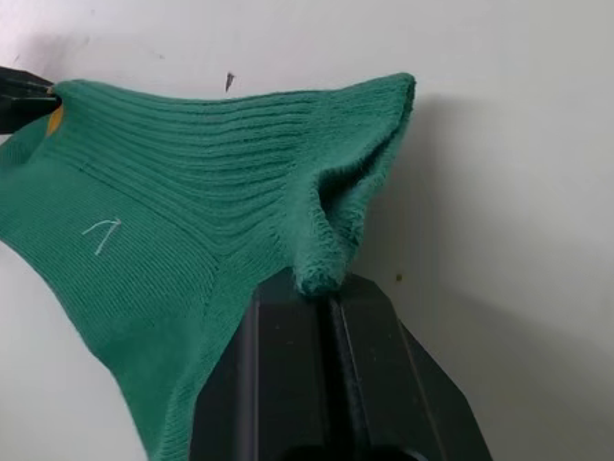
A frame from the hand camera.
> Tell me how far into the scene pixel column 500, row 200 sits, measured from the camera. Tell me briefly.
Along the camera's viewing axis, pixel column 500, row 200 is 11 centimeters out.
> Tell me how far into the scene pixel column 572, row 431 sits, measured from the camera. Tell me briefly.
Along the camera's viewing axis, pixel column 572, row 431 is 9 centimeters out.
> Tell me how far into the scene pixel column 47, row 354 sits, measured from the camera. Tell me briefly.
Along the camera's viewing axis, pixel column 47, row 354 is 18 centimeters out.
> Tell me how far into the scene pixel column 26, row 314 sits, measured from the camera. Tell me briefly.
Along the camera's viewing axis, pixel column 26, row 314 is 20 centimeters out.
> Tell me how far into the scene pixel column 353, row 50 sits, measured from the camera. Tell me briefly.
Along the camera's viewing axis, pixel column 353, row 50 is 14 centimeters out.
